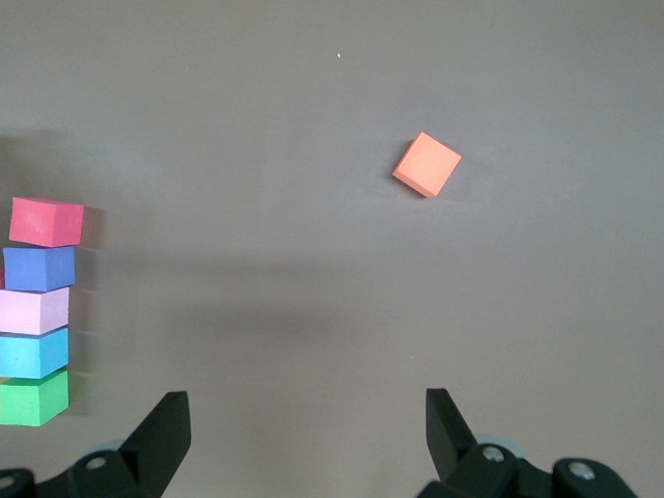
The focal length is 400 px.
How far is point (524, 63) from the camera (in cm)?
55.7
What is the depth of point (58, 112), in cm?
59.3
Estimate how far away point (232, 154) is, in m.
0.59
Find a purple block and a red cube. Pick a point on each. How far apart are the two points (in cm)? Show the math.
Purple block: at (33, 313), depth: about 56.3 cm
Red cube: at (43, 222), depth: about 54.8 cm
Difference in the image plane: about 13.0 cm
Depth difference = 56.3 - 54.8 = 1.5 cm
Straight-line distance = sqrt(difference in the image plane^2 + depth difference^2) = sqrt(13.0^2 + 1.5^2) = 13.1 cm
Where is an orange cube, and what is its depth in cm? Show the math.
Position in the image: (427, 163)
Edges: (413, 187), (440, 143)
Apparent span = sqrt((440 - 413)^2 + (187 - 143)^2) = 52 px
Real span: about 6.5 cm
Depth = focal length * real span / apparent span = 400 * 6.5 / 52 = 50.0 cm
